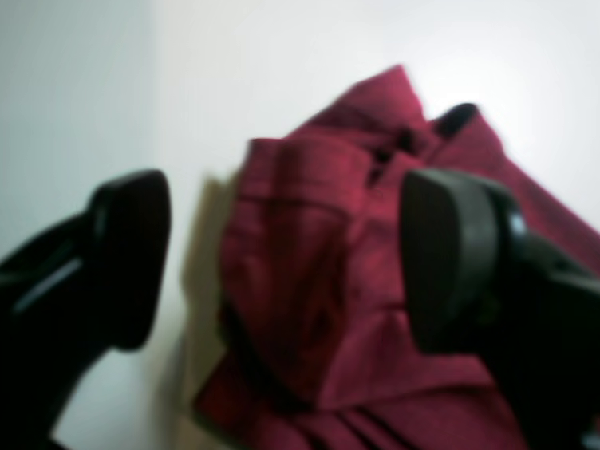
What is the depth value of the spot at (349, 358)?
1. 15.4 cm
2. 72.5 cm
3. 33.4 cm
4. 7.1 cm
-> 1.
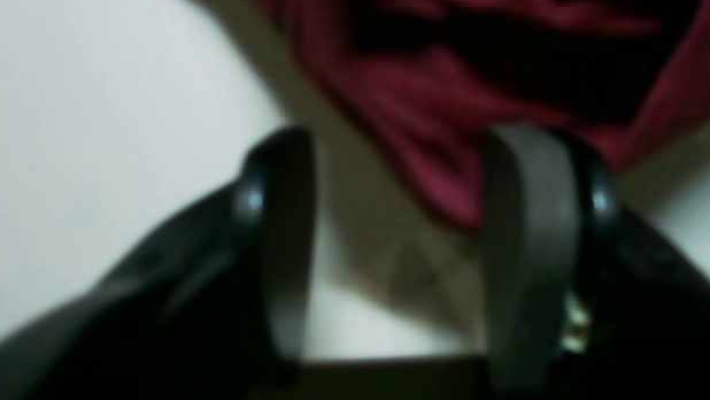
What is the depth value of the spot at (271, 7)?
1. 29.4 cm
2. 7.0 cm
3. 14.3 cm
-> 3.
